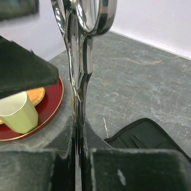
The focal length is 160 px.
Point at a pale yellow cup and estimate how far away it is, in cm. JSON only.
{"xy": [16, 112], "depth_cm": 34.8}
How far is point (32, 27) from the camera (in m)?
0.609
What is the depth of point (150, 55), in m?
0.583
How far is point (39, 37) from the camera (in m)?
0.651
